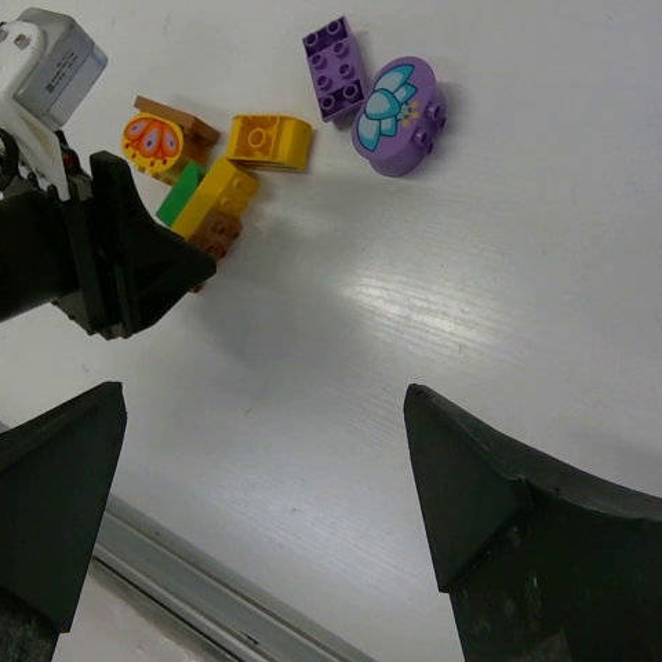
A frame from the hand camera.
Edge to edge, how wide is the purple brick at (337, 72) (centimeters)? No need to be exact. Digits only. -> 3
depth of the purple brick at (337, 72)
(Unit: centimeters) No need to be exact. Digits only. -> 35
